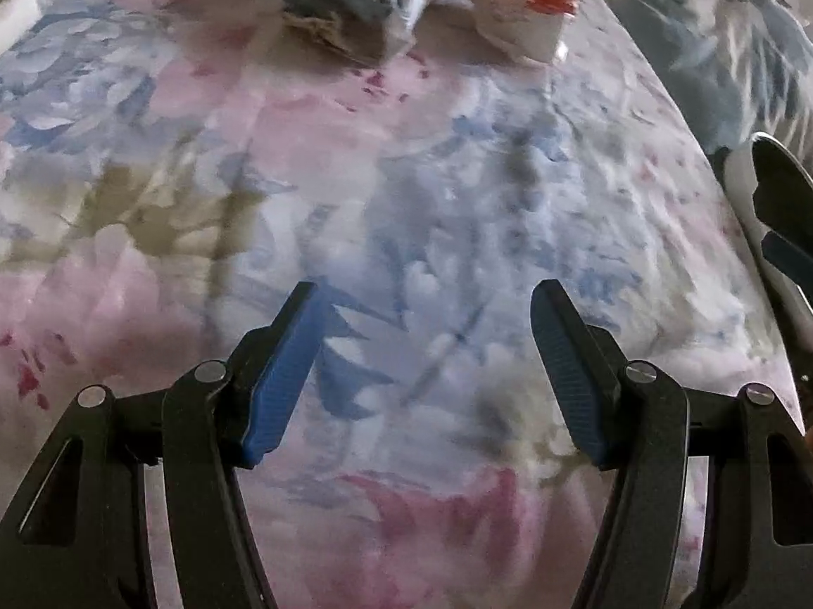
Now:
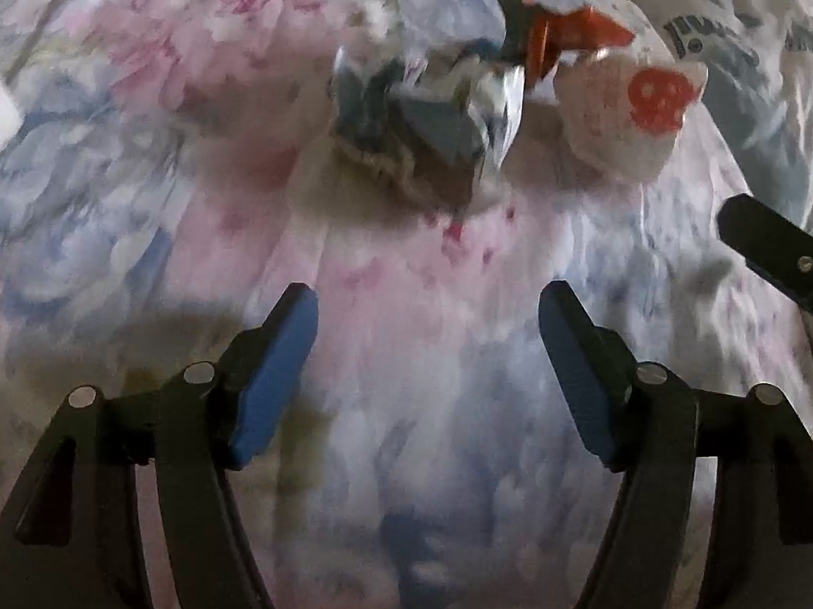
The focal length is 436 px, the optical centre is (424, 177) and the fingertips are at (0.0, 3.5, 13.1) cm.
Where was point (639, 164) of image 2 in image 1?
[537, 41]
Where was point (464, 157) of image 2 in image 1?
[378, 16]
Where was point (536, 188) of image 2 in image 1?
[448, 59]
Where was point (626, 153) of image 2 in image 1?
[525, 33]
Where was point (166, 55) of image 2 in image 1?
out of view
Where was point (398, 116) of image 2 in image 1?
out of view
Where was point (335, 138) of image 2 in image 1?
[284, 15]
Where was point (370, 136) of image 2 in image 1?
[309, 5]
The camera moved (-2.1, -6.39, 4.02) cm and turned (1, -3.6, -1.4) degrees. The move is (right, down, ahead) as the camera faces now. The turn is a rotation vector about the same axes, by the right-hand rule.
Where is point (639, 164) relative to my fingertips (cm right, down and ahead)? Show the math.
Match in image 1: (537, 41)
Lens distortion: too large to triangulate
Depth by eye: about 18.3 cm
Right of the camera: about 9.9 cm
Down from the camera: about -0.6 cm
Offset = (right, down, depth) - fingertips = (9.9, -0.6, 18.3) - (0.0, 3.5, 13.1) = (9.9, -4.1, 5.2) cm
Would the fingertips close on that exact spot? no
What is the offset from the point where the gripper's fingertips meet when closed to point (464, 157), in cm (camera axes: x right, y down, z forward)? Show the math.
Match in image 1: (378, 16)
Lens distortion: too large to triangulate
Depth by eye: about 14.5 cm
Right of the camera = (x - centre x) * depth / focal length = (464 - 424) * 14.5 / 436 = 1.3 cm
Down from the camera = (y - centre y) * depth / focal length = (157 - 177) * 14.5 / 436 = -0.7 cm
Offset = (right, down, depth) - fingertips = (1.3, -0.7, 14.5) - (0.0, 3.5, 13.1) = (1.3, -4.2, 1.4) cm
Would the fingertips close on that exact spot? no
